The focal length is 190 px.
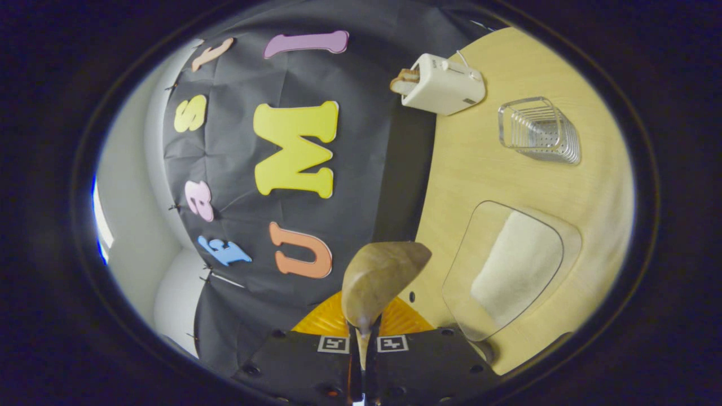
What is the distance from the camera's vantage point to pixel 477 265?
0.360m

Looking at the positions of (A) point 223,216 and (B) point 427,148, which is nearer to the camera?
(B) point 427,148

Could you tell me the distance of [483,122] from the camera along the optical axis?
326mm

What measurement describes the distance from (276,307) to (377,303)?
108.8 centimetres

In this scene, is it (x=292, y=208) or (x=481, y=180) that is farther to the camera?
(x=292, y=208)

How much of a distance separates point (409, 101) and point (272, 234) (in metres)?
0.757

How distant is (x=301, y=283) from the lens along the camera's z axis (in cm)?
89.7

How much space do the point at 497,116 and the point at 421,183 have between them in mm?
400

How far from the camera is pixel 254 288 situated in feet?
2.941

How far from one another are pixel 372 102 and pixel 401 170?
282 millimetres

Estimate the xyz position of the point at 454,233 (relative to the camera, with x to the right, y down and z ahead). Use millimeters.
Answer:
(271, 42, 470)

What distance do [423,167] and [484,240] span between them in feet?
1.239

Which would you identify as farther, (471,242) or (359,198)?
(359,198)

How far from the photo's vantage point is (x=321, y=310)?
101mm

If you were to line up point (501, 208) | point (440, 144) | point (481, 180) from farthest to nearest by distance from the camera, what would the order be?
1. point (440, 144)
2. point (481, 180)
3. point (501, 208)

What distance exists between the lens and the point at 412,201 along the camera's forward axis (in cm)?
67.7

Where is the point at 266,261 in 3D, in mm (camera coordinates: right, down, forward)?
(-458, 239, 829)

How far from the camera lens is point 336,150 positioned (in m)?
0.564

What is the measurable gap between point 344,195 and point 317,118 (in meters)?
0.315

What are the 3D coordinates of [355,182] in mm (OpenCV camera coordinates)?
(-10, -146, 625)

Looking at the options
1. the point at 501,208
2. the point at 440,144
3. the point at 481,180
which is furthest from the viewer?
the point at 440,144

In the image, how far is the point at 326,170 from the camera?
23.50 inches

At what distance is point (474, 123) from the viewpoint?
1.190 ft
